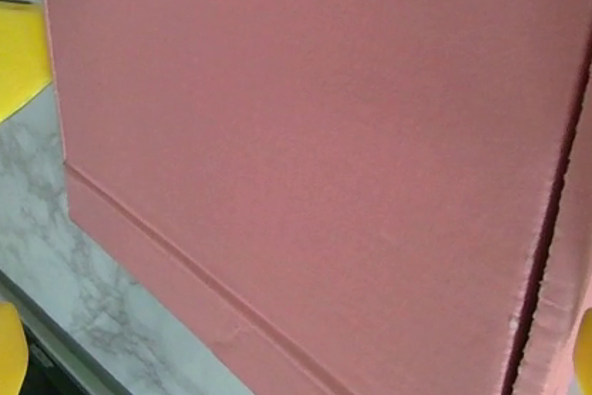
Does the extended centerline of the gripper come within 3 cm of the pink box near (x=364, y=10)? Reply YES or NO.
NO
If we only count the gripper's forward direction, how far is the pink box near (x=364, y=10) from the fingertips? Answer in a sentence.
Only counting the approach direction, the pink box near (x=364, y=10) is forward of the fingertip plane by 3.4 cm.
